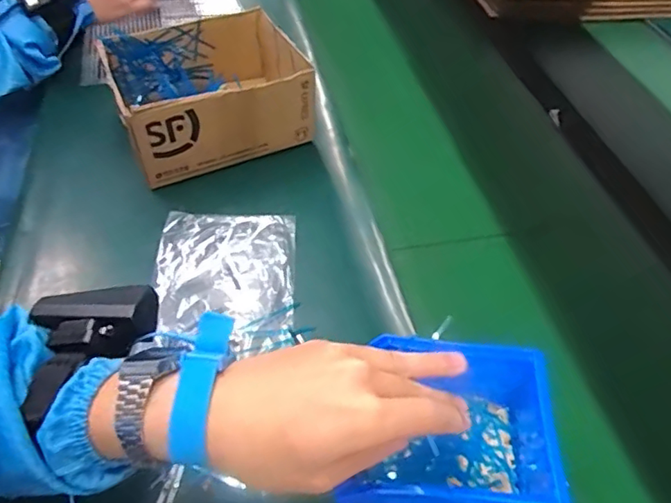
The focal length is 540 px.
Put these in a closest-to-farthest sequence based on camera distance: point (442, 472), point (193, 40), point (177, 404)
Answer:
point (177, 404) → point (442, 472) → point (193, 40)

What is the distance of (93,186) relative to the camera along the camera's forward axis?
1.991 ft

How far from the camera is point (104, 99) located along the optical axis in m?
0.671

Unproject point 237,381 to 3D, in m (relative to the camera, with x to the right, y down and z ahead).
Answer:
(-0.053, 0.069, 0.302)

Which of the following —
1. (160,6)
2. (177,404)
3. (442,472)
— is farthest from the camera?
(160,6)

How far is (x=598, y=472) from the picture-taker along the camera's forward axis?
50.6cm

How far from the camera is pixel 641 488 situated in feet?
1.602

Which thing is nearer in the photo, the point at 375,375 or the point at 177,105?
the point at 375,375

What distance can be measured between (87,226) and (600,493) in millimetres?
555

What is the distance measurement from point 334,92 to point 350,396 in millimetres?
758

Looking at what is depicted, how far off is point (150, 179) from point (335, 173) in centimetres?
19.9

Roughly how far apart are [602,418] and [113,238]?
50.6 cm

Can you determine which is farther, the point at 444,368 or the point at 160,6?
the point at 160,6

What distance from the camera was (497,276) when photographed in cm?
56.1

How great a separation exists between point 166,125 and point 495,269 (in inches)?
14.33

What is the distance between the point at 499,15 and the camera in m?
0.882

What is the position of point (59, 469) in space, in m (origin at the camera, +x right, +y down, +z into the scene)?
(-0.147, 0.115, 0.305)

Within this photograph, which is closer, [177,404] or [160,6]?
[177,404]

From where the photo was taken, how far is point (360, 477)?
0.393 m

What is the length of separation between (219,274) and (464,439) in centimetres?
25.7

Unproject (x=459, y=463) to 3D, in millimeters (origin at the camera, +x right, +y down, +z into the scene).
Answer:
(89, 150, 399)

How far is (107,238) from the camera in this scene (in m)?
0.555

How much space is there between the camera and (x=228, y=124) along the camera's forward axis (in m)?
0.564
